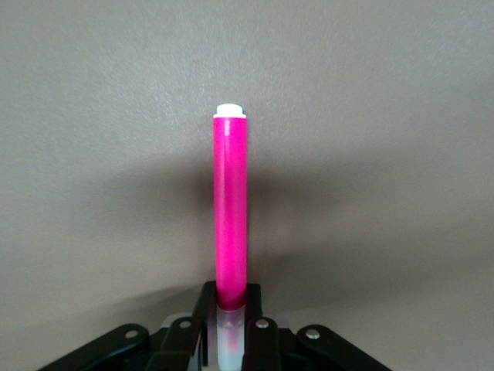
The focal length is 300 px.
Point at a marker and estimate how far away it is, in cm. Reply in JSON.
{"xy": [228, 120], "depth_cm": 12.2}
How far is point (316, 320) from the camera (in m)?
0.153
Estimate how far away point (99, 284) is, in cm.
14.0
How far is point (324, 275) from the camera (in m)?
0.149
